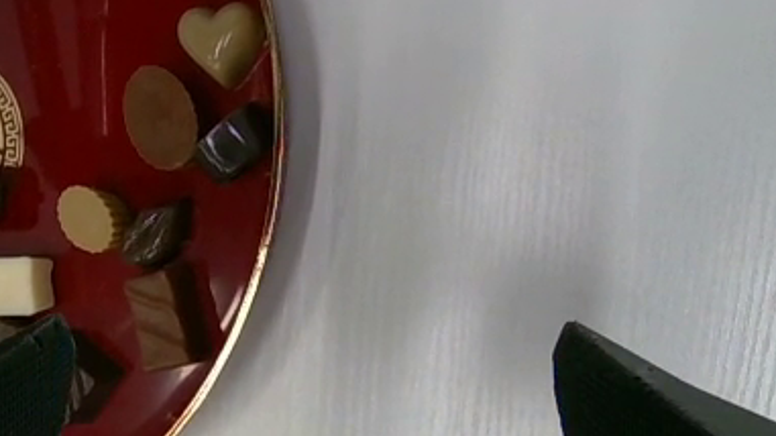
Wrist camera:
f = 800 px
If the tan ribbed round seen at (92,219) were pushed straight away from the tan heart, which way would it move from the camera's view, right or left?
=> left
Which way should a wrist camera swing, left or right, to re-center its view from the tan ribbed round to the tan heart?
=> right
